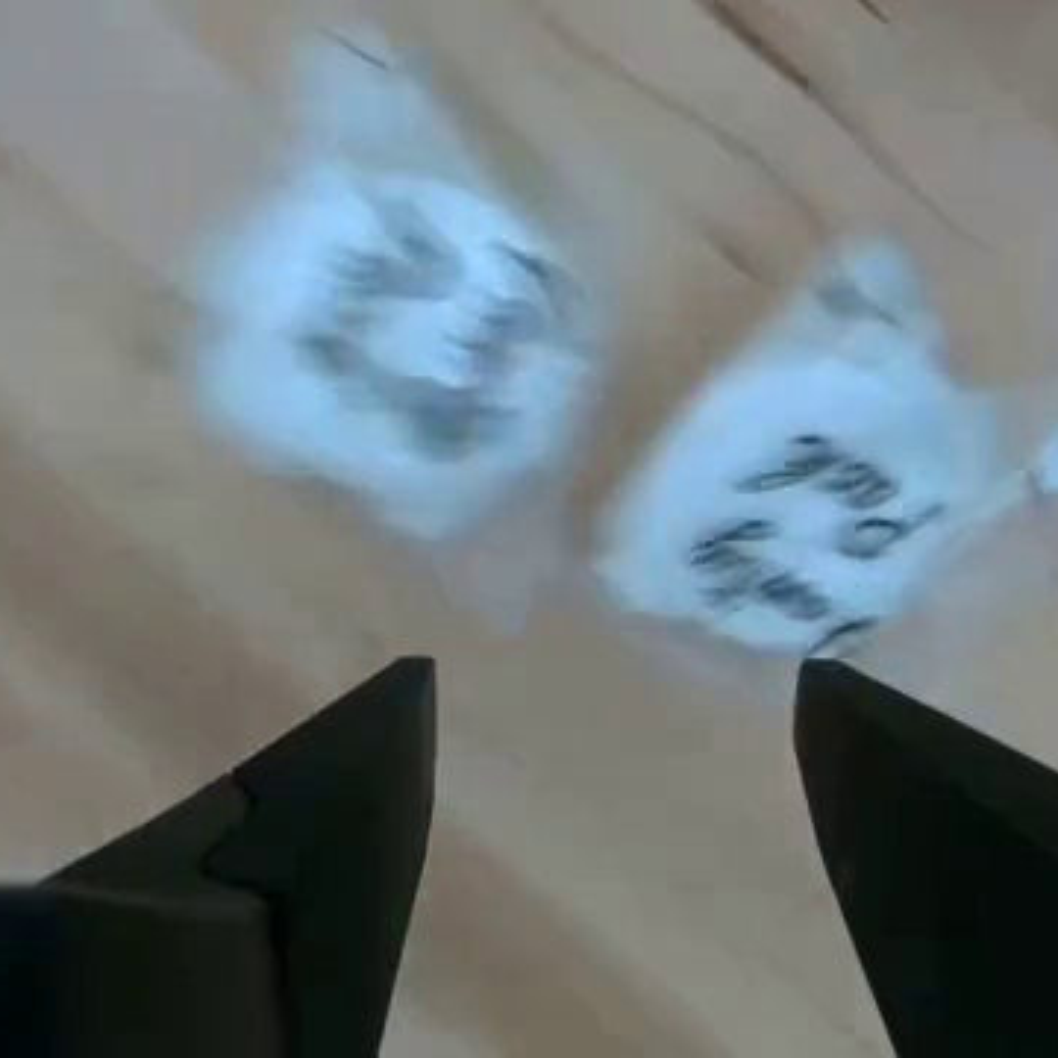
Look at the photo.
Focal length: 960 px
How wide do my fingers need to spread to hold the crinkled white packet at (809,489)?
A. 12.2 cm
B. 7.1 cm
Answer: B. 7.1 cm
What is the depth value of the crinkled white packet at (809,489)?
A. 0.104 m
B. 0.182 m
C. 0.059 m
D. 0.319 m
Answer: B. 0.182 m
